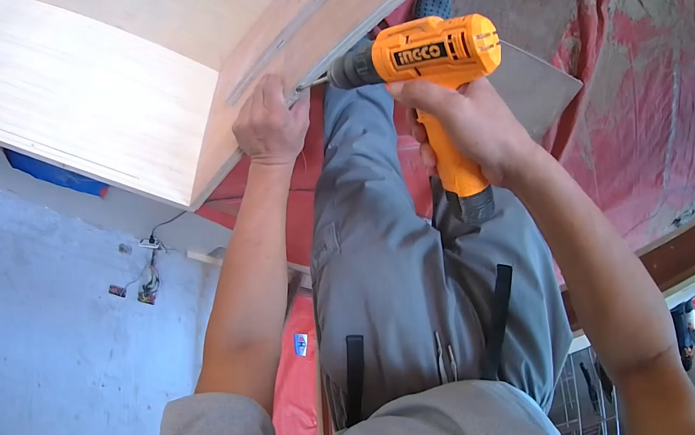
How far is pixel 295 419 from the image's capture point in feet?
5.942

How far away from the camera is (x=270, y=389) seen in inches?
12.64

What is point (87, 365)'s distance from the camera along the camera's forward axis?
1064 millimetres

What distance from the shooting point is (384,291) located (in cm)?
48.1

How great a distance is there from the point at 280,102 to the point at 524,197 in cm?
31.7

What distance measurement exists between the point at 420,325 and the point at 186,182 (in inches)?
20.41

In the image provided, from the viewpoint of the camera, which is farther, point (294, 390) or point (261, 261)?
point (294, 390)

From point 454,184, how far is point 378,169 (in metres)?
0.328

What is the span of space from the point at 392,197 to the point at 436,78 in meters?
0.308

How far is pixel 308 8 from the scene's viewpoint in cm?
45.0

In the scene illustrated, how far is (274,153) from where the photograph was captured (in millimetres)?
453

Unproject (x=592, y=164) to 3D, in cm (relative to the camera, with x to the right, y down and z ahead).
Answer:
(124.6, -27.9, 136.7)

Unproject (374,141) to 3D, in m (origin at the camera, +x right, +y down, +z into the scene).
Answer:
(0.057, -0.155, 0.685)

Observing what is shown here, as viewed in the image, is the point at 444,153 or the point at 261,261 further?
the point at 261,261

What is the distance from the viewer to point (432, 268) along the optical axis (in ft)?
1.630

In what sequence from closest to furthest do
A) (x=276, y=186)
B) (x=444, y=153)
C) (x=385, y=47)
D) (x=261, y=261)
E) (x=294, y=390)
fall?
(x=385, y=47) → (x=444, y=153) → (x=261, y=261) → (x=276, y=186) → (x=294, y=390)

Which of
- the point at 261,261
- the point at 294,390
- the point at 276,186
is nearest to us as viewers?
the point at 261,261

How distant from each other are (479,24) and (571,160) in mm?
1430

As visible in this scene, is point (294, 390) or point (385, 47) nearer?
point (385, 47)

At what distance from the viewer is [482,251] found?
19.61 inches

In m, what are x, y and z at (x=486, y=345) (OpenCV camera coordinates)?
(0.205, 0.180, 0.433)

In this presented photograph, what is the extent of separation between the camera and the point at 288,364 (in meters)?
1.959

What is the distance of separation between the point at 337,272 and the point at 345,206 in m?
0.117
